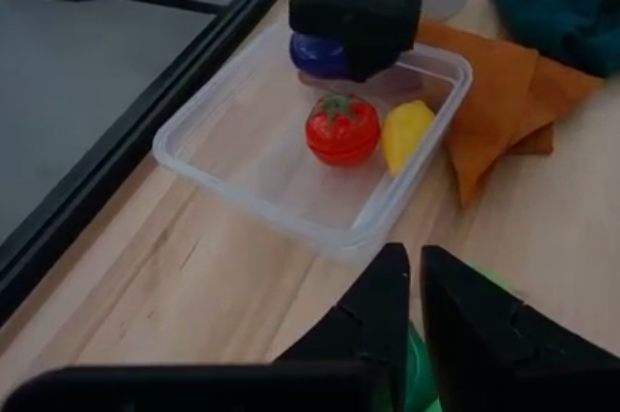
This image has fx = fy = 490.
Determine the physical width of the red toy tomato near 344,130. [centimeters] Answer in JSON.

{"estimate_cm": 5.2}

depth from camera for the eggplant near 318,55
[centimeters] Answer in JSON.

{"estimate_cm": 33.0}

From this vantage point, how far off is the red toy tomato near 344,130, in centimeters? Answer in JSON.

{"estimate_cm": 33.4}

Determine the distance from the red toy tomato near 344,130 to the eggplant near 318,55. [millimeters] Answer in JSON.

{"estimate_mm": 54}

